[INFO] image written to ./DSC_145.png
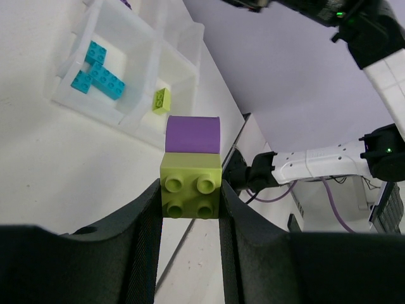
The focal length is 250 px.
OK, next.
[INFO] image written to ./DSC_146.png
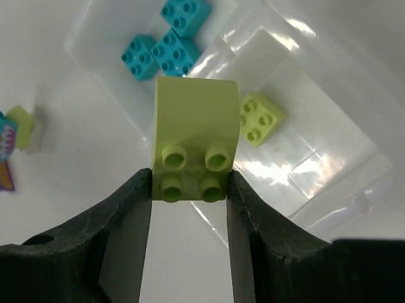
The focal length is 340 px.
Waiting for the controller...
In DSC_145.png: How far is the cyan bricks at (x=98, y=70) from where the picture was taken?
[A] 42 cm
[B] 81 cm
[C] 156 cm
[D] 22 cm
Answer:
[A]
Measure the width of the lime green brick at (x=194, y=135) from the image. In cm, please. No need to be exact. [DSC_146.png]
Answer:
3 cm.
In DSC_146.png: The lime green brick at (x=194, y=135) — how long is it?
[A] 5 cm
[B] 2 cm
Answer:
[A]
